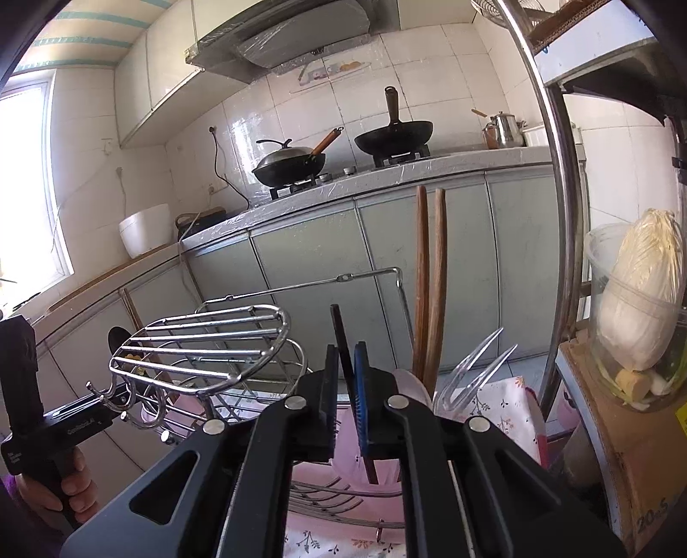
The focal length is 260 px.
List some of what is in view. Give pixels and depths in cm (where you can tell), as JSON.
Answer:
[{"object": "metal shelf pole", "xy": [567, 240], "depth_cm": 25.0}, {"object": "dark thin utensil", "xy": [341, 348]}]

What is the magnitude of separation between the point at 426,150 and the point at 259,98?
1.04 metres

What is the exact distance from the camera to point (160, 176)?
1426 millimetres

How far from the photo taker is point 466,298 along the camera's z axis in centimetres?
80.7

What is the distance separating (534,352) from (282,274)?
3.391ft

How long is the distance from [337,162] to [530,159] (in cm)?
94.9

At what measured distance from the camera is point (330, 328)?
98.2cm

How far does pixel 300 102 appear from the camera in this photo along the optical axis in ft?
3.83

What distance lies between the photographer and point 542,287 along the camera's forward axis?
2.357 feet

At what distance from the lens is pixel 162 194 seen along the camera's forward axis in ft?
4.75

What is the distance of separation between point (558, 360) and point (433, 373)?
0.35 meters

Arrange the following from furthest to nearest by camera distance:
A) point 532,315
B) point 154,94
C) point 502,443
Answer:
point 154,94 > point 532,315 > point 502,443

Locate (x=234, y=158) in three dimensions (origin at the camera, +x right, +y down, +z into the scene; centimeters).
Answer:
(-66.8, -75.4, 137.6)

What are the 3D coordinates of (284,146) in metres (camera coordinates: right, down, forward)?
(-0.266, -0.607, 1.049)

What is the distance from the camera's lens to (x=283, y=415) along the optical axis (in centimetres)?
7.2

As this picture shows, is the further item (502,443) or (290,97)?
(290,97)

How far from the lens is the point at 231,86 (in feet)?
3.61

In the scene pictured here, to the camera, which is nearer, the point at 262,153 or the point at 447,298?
the point at 447,298
